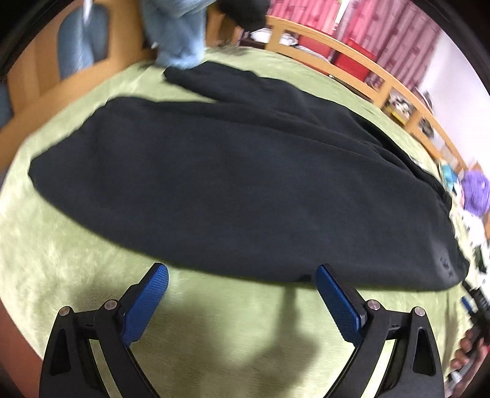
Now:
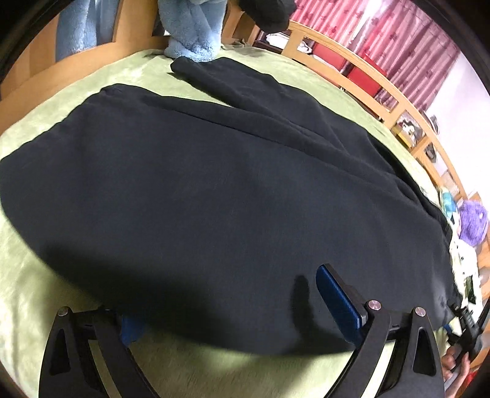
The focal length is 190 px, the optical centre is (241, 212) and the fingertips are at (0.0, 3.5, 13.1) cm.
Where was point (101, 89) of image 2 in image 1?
[107, 101]
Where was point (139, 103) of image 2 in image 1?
[140, 109]
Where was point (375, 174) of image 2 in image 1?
[354, 144]
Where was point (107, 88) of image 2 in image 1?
[111, 100]
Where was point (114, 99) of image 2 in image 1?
[119, 108]
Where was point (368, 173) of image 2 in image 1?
[345, 143]
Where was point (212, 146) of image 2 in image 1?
[203, 135]
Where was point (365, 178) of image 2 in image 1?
[340, 147]
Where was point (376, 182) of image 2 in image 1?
[354, 151]
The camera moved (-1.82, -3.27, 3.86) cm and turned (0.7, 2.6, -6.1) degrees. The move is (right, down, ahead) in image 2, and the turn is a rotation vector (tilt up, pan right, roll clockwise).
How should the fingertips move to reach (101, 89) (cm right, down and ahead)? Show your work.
Same point in image 1: (107, 101)
Lens distortion: too large to triangulate
Depth by eye ≈ 15.4 cm
Right of the camera ≈ -18.1 cm
Down from the camera ≈ -15.9 cm
From the fingertips = (right, down, depth) - fingertips = (-18.1, -15.9, 15.4) - (0.0, 3.5, 13.1) = (-18.1, -19.4, 2.3) cm
Would the fingertips close on that exact spot? no
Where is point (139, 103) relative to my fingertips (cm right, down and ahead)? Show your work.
Same point in image 1: (140, 109)
Lens distortion: too large to triangulate
Depth by eye ≈ 16.8 cm
Right of the camera ≈ -11.7 cm
Down from the camera ≈ -12.6 cm
From the fingertips = (right, down, depth) - fingertips = (-11.7, -12.6, 16.8) - (0.0, 3.5, 13.1) = (-11.7, -16.1, 3.7) cm
Would the fingertips close on that exact spot? no
